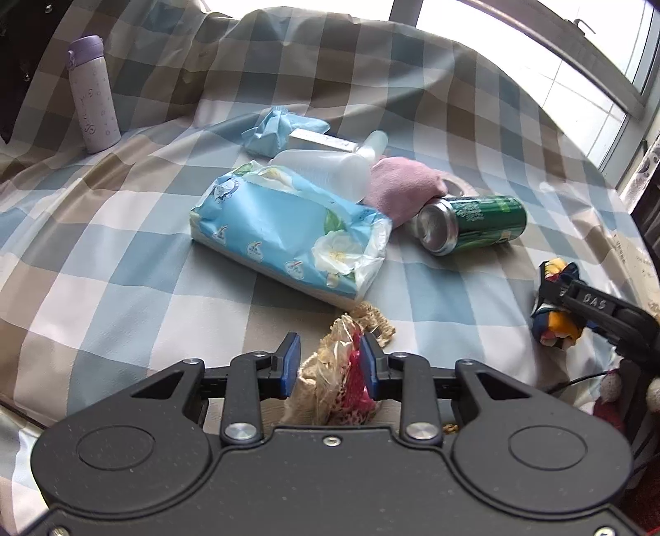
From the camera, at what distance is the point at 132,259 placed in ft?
0.722

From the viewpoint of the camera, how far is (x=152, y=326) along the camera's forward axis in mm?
188

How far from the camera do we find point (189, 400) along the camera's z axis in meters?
0.072

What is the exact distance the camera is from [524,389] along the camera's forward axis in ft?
0.232

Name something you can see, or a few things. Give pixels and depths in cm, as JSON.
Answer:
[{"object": "crumpled blue mask", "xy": [276, 128], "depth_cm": 34.3}, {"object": "pink cloth", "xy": [400, 185], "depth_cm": 27.5}, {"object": "tape roll", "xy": [461, 185], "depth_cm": 37.0}, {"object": "can", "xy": [474, 222], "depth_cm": 26.5}, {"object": "blue tissue pack", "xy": [288, 235], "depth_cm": 20.4}, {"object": "checked tablecloth", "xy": [123, 256], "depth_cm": 22.0}]

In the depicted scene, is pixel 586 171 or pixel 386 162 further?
pixel 586 171

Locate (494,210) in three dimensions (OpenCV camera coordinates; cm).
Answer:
(16.8, -6.0, 28.2)

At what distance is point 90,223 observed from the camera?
0.234 meters

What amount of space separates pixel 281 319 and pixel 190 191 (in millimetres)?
182

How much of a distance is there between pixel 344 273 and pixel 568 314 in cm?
20.1

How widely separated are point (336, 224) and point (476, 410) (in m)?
0.163

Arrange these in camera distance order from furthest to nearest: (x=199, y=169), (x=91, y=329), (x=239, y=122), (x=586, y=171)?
(x=586, y=171)
(x=239, y=122)
(x=199, y=169)
(x=91, y=329)

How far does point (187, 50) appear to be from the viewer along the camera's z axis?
1.201ft

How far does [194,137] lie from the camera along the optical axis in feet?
1.125

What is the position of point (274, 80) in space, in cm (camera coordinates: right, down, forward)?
(-9.4, -31.2, 43.3)

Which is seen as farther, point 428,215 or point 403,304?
point 428,215

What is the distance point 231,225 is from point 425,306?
0.165 meters

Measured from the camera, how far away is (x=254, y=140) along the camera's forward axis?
0.349 m
